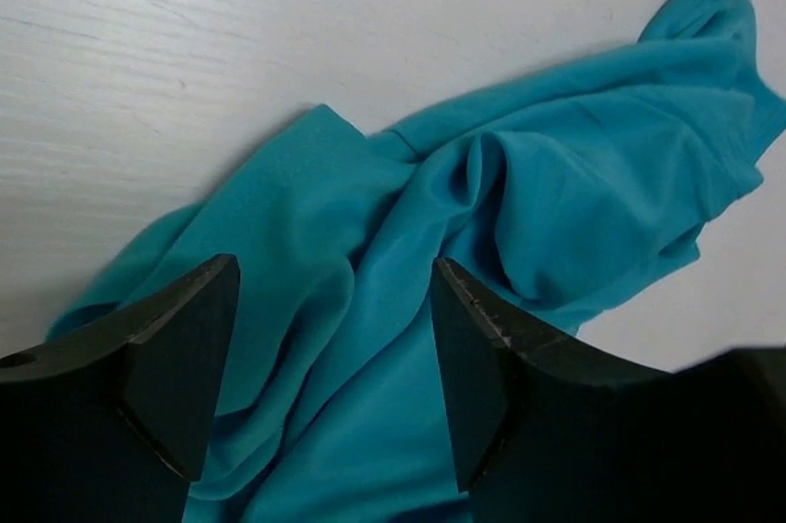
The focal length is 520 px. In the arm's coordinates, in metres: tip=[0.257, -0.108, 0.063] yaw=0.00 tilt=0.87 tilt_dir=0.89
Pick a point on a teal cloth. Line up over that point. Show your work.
Teal cloth: pixel (571, 181)
Spot straight below the gripper: (276, 239)
Error right in the image ≈ 0.122 m
Error up in the image ≈ 0.011 m
Image right, in the arm's axes = (cos(yaw), sin(yaw)) = (cos(0.00), sin(0.00)) = (1.000, 0.000)
Image up, in the arm's axes = (-sin(yaw), cos(yaw)) = (0.000, 1.000)
Move = error right · image right + error up · image up = 0.122 · (1.000, 0.000) + 0.011 · (0.000, 1.000) = (0.122, 0.011) m
New position = tip + move = (0.257, -0.108) + (0.122, 0.011) = (0.379, -0.097) m
Length of the move = √(0.122² + 0.011²) = 0.122 m
Lined up to begin with (within 0.02 m)? 0.122 ≥ 0.02, so no
